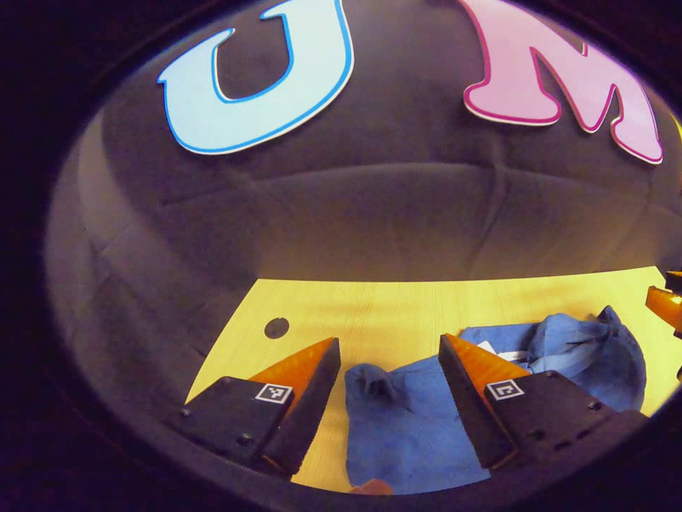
Estimate the distance from the camera to the spot at pixel (x=448, y=372). Use cm.

10.3 cm.

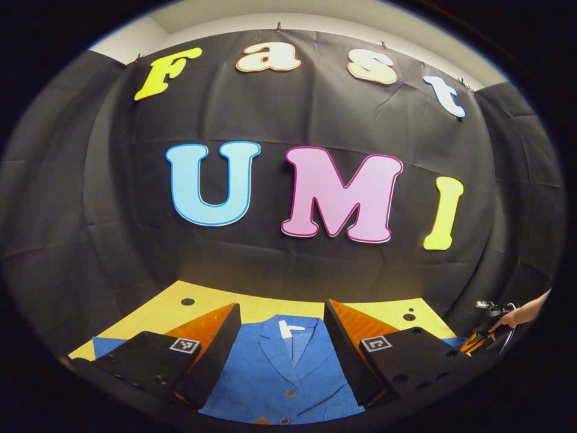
Estimate the distance from the camera to the spot at pixel (x=219, y=103). Use cm.

50.8 cm.

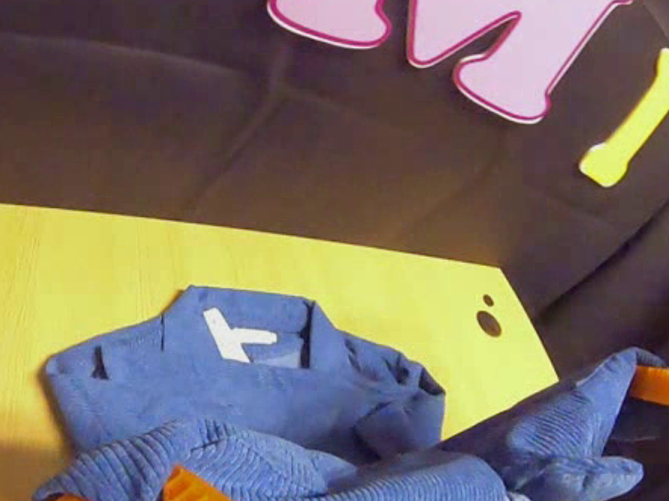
Estimate the distance from the camera to the spot at pixel (x=316, y=132). Use cm.

49.8 cm.

